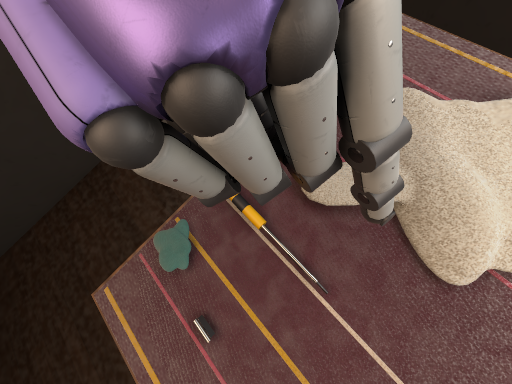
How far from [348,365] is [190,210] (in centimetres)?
49.5

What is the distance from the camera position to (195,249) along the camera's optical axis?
50.0 cm

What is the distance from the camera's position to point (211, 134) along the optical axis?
68 mm

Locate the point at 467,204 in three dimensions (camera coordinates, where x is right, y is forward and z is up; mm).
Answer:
(391, 351, -23)

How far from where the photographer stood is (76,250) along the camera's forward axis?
1.422 metres

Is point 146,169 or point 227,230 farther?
point 227,230

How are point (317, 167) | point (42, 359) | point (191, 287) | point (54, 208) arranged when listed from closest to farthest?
point (317, 167)
point (191, 287)
point (42, 359)
point (54, 208)

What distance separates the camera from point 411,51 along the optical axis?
1.688 feet

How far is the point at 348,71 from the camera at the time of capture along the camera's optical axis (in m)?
0.082

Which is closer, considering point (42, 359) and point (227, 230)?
point (227, 230)

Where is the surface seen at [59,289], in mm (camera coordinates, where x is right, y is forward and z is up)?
(-1417, 1371, -703)

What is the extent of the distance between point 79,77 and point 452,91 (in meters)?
0.710

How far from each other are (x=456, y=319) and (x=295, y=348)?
0.317 meters

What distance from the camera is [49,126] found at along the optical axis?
47.48 inches

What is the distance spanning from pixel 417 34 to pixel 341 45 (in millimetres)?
710

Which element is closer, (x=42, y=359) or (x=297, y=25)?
(x=297, y=25)

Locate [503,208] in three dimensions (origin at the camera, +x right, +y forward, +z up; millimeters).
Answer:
(450, 345, -30)

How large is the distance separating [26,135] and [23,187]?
16.71 inches

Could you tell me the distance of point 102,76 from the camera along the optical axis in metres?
0.061

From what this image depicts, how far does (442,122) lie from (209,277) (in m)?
0.628

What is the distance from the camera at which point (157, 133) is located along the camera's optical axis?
0.073 meters

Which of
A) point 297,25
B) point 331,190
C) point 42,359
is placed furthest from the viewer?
point 42,359

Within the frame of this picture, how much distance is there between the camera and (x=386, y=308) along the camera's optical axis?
15.40 inches
